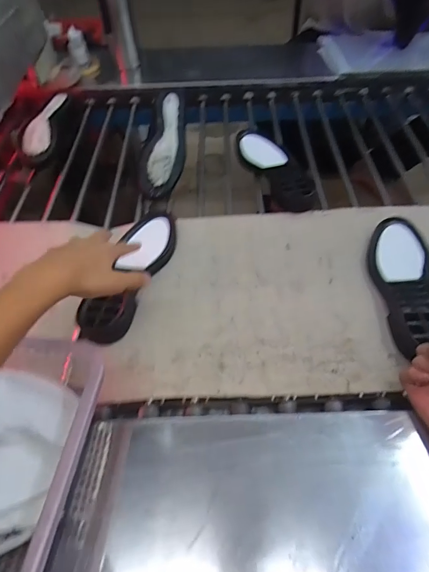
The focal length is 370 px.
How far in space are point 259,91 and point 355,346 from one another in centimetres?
73.3

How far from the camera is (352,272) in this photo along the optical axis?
0.576m

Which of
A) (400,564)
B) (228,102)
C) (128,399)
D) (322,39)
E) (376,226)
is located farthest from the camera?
(322,39)

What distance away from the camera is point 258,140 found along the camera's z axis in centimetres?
77.2

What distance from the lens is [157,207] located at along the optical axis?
70.3 centimetres

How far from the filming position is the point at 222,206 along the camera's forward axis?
704 mm

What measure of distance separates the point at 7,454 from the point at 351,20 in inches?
55.87

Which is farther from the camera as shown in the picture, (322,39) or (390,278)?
(322,39)

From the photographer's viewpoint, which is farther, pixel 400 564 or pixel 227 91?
pixel 227 91

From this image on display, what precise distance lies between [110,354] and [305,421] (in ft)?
0.880

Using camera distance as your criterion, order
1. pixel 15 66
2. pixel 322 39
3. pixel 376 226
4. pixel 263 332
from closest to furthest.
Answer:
pixel 263 332 → pixel 376 226 → pixel 15 66 → pixel 322 39

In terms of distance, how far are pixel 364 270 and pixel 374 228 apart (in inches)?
3.54

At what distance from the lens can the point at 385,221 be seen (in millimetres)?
621

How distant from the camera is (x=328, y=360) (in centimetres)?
49.1

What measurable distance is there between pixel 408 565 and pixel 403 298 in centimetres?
31.2

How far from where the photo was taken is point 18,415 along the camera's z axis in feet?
1.282

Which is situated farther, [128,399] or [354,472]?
[128,399]

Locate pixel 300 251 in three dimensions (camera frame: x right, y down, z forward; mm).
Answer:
(142, -57, 610)

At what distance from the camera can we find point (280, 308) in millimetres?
544

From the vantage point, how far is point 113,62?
97.5 centimetres

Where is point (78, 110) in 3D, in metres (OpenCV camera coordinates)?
(-0.334, -0.430, 0.906)

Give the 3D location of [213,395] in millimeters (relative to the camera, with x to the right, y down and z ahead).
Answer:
(-1, 141, 475)

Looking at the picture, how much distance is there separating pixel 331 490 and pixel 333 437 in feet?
0.174
